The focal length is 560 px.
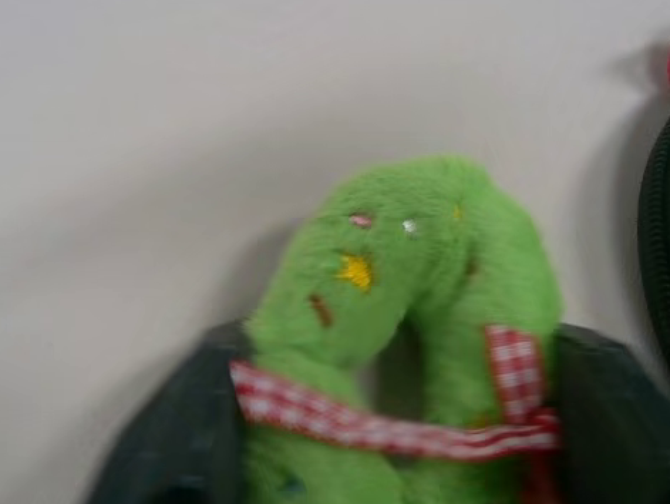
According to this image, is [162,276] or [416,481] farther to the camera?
[162,276]

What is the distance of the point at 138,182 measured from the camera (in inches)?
4.71

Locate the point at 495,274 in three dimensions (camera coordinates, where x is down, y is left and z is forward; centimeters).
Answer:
(0.4, -2.6, 9.2)

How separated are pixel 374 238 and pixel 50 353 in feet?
0.202

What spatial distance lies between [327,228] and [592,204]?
0.234ft

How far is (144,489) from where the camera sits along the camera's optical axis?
0.204ft

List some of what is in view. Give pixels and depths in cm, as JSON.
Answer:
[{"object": "small green plush toy", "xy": [399, 373], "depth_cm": 10.8}]

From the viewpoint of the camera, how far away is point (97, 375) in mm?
100

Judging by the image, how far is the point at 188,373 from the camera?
3.14 inches

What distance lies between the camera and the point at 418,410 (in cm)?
10.5

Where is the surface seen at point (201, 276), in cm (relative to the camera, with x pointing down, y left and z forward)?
(0.5, 2.6, 11.2)

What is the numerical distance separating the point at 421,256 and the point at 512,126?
0.209 ft

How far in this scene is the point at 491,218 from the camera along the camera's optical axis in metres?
0.097

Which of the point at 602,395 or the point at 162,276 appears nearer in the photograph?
the point at 602,395

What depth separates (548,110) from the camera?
0.141m

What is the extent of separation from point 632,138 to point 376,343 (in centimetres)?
9.3

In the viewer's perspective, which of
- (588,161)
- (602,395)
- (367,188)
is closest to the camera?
(602,395)

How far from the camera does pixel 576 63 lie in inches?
5.89
